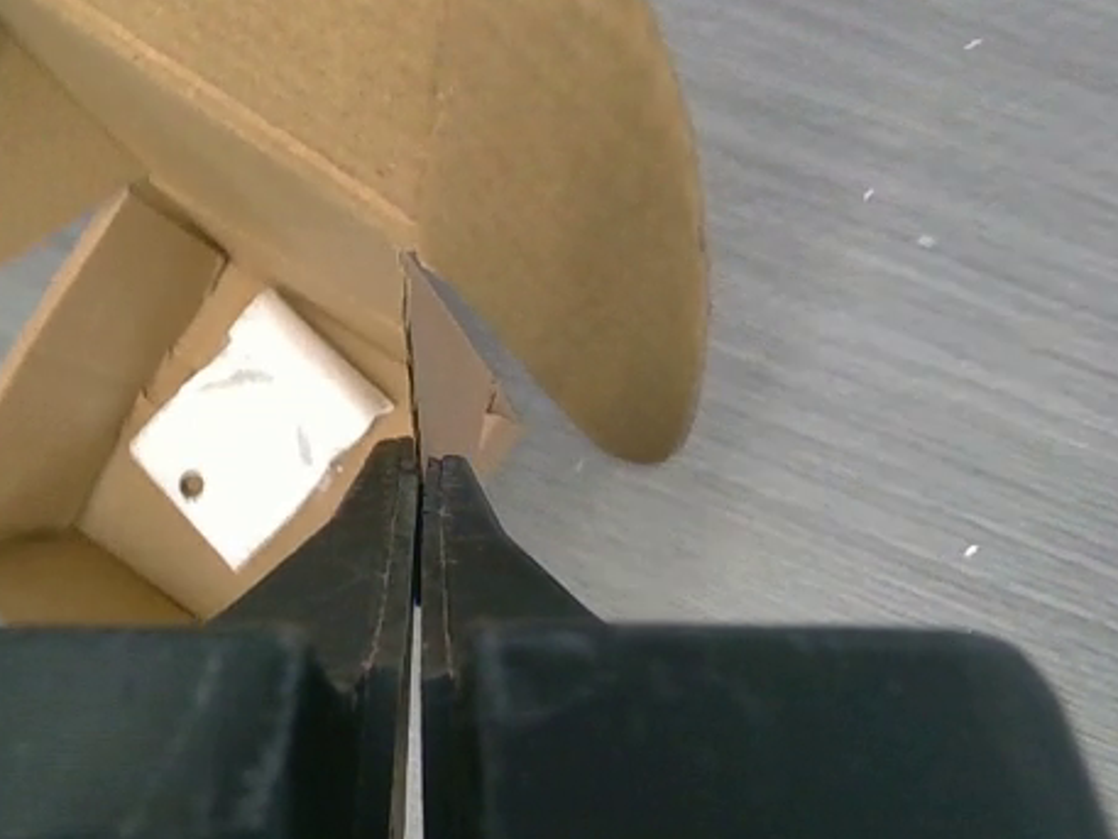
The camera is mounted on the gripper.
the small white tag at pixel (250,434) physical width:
6.3 centimetres
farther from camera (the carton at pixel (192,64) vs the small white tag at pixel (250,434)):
the small white tag
